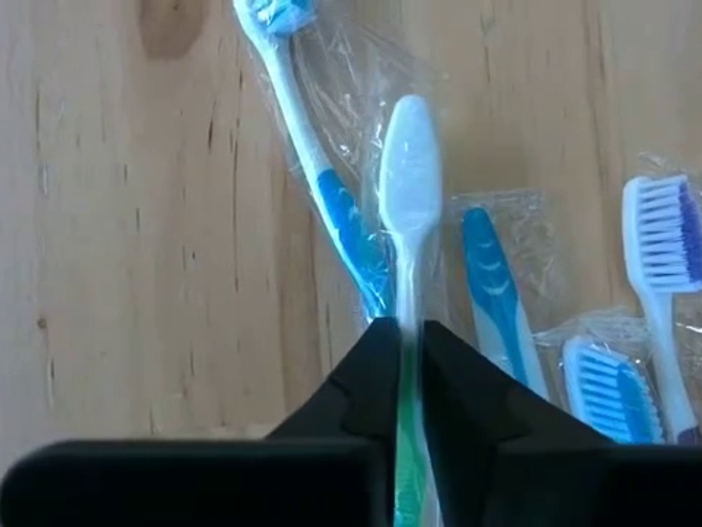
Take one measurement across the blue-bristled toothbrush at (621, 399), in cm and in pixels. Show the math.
True size ~ 2.6 cm
Opposite edges: (564, 367), (660, 422)
Apparent size = sqrt((660 - 564)**2 + (422 - 367)**2) = 111 px
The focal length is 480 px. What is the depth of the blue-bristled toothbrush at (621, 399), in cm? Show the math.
Distance = focal length * true size / apparent size = 480 * 2.6 / 111 = 11.2 cm
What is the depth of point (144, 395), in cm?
11.3
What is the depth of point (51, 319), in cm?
11.2
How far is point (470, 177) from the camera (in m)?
0.123
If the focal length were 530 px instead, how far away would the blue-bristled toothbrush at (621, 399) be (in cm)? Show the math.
Distance = focal length * true size / apparent size = 530 * 2.6 / 111 = 12.4 cm
